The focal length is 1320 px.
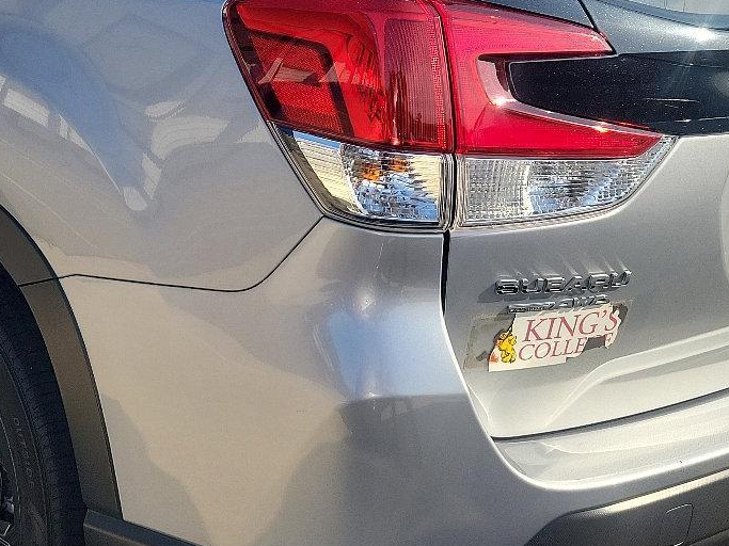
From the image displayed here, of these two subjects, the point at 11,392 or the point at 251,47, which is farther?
the point at 11,392

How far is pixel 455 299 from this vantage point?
5.58 feet

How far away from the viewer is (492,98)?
1.68 meters

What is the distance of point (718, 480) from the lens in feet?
6.48

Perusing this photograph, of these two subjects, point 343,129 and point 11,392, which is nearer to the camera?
point 343,129

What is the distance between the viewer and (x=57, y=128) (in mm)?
1904

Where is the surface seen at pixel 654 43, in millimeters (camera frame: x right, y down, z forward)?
(381, -305, 1778)

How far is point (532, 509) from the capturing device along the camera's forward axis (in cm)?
178

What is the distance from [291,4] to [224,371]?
50 centimetres

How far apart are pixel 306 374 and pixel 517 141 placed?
0.40 m

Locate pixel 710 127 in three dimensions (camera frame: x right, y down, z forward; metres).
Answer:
(0.47, -0.20, 1.85)

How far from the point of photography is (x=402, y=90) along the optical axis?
1.66 m

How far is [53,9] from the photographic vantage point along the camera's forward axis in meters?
1.94

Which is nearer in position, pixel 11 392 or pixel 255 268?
pixel 255 268

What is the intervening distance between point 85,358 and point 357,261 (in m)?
0.50

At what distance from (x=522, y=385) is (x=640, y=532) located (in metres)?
0.28

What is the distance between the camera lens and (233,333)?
1.76 m

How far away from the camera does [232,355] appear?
1.77 meters

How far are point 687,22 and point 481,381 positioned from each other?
566mm

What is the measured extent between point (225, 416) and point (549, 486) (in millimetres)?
433

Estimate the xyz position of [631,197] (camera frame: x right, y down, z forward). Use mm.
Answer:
(347, -101, 1784)
